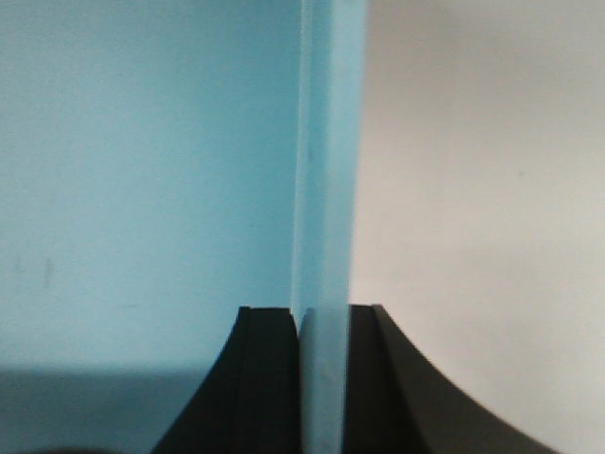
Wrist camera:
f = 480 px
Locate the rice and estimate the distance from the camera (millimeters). Not in frame.
